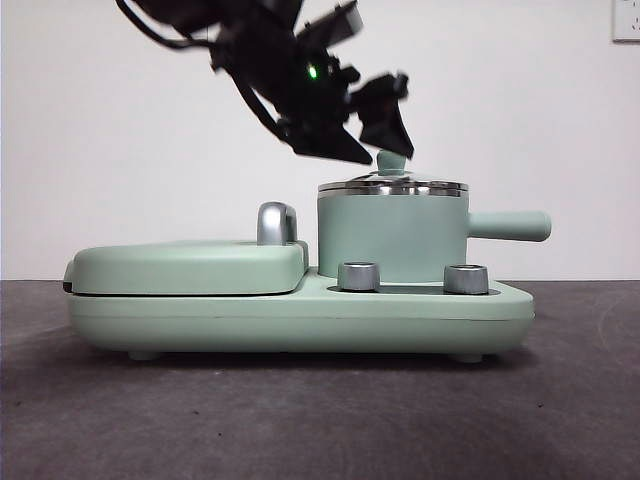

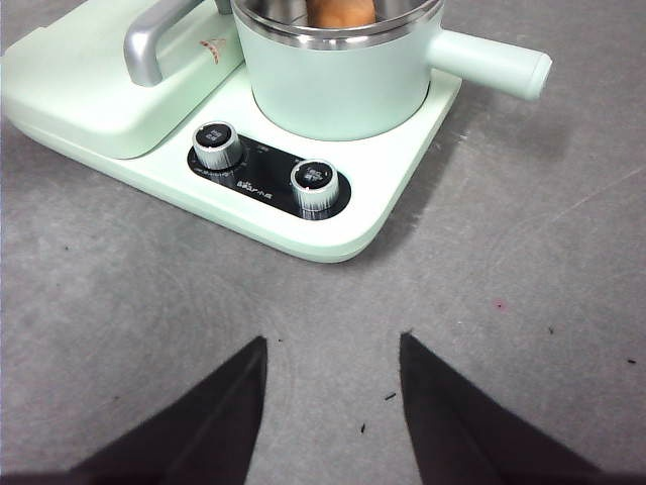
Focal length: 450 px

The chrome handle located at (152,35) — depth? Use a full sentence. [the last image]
The depth of the chrome handle located at (152,35) is 334 mm.
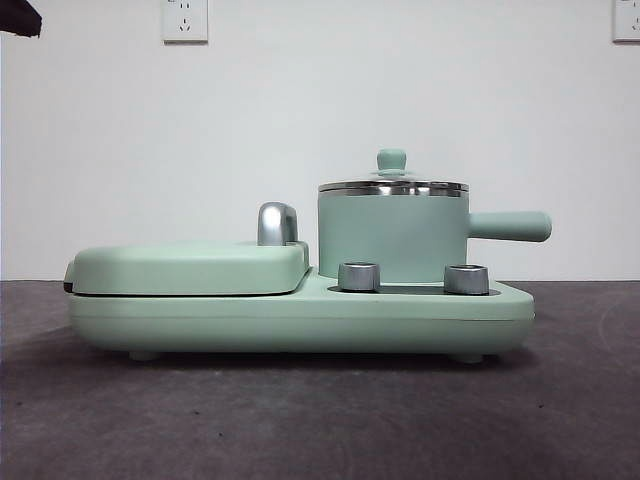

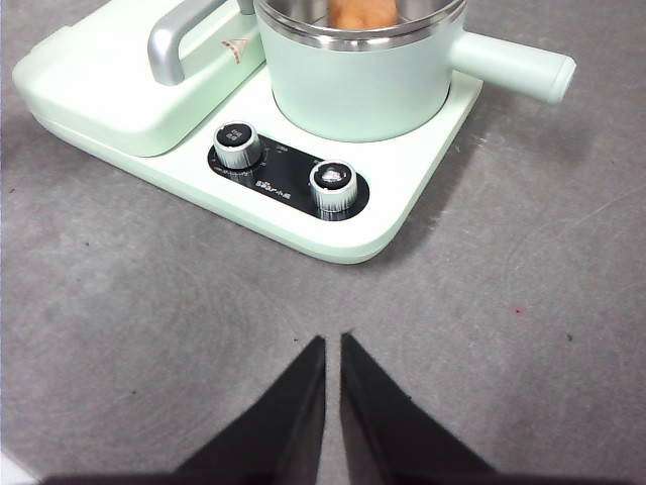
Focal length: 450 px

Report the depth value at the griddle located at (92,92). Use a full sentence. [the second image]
The scene depth at the griddle located at (92,92) is 352 mm.
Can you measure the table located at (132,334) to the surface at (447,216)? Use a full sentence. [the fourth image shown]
The actual distance between the table located at (132,334) and the surface at (447,216) is close to 265 mm.
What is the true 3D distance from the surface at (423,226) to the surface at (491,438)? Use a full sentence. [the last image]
distance from the surface at (423,226) to the surface at (491,438) is roughly 166 mm
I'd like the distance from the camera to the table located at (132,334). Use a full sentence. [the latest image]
Looking through the camera, the table located at (132,334) is about 337 mm away.
